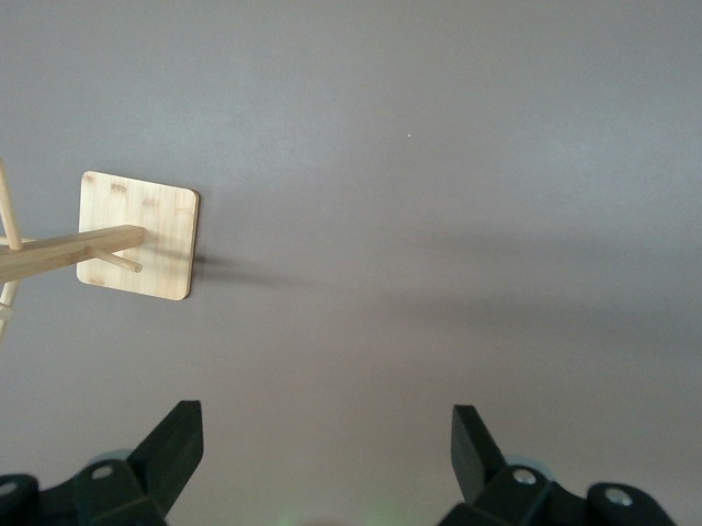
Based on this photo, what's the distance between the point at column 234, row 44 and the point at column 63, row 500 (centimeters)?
57.7 cm
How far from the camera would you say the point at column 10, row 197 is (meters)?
0.364 m
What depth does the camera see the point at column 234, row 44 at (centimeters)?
55.3 cm
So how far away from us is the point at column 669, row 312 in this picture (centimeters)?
60.1 cm
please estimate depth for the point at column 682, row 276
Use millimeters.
592 mm
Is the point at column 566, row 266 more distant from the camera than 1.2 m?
No
